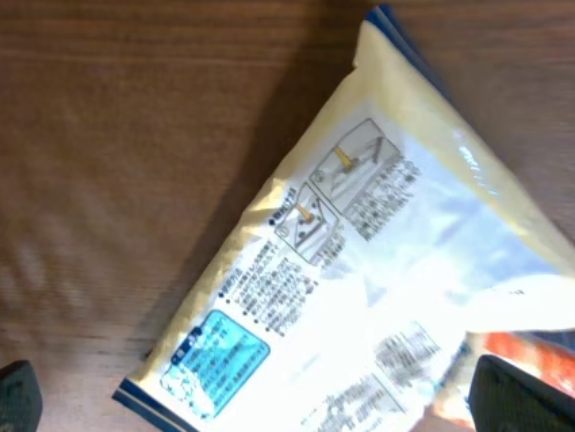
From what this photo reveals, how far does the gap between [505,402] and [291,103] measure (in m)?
0.133

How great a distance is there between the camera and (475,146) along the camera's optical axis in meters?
0.143

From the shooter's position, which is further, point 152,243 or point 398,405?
point 152,243

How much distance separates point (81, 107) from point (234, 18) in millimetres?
79

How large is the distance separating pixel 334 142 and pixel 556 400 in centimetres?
10.3

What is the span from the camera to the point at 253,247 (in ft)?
0.617

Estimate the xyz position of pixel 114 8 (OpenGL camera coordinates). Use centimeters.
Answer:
(-7.0, 8.3, -17.4)

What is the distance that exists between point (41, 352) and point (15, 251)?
0.223ft

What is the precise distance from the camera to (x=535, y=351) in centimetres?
18.5

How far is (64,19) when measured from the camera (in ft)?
0.581

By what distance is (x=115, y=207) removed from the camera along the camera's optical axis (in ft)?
0.681

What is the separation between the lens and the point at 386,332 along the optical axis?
0.171m

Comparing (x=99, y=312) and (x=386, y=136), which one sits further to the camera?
(x=99, y=312)

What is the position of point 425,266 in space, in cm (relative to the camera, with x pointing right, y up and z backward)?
(4.3, -1.6, -14.2)

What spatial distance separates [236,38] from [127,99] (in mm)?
54

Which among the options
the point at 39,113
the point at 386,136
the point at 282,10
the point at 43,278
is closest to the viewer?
the point at 386,136

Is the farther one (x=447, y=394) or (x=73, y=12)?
(x=447, y=394)

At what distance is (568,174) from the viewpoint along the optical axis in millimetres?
182

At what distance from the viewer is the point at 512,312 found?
159 millimetres

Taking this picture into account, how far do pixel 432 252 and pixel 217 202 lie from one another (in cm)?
10.1

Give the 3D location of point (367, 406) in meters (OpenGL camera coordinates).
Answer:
(0.034, -0.082, -0.188)

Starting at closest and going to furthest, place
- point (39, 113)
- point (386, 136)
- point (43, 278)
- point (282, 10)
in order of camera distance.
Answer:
point (386, 136)
point (282, 10)
point (39, 113)
point (43, 278)

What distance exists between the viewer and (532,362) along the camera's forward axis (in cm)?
18.5
